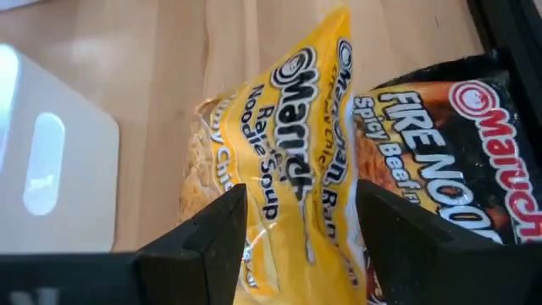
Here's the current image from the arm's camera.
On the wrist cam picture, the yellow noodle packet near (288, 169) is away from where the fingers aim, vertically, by 0.9 cm up.
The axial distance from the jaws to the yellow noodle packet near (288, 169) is 0.8 cm.
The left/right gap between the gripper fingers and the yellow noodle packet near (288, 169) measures 0.3 cm to the left.
